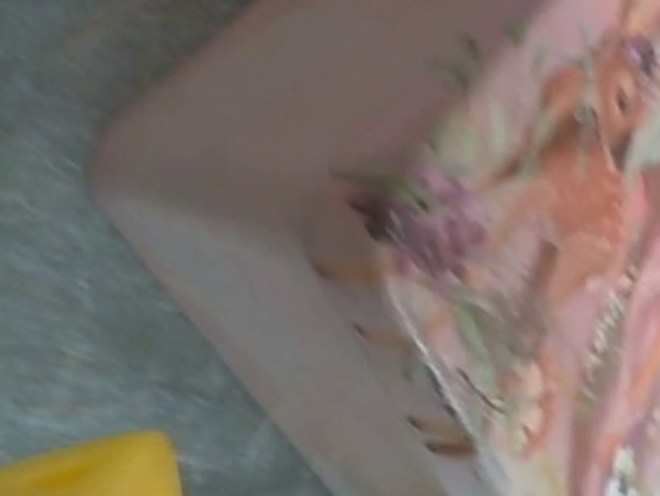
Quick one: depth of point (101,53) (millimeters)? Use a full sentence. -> Looking through the camera, point (101,53) is about 181 mm away.
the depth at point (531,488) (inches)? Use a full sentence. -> Point (531,488) sits 6.4 in from the camera.
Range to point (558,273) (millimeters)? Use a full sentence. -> The range from the camera to point (558,273) is 155 mm.
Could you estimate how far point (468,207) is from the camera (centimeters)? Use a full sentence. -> Looking through the camera, point (468,207) is about 13.4 cm away.
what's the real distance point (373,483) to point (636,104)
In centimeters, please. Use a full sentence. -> Going straight from point (373,483) to point (636,104) covers 10.6 cm.
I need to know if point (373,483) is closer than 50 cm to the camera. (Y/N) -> Y
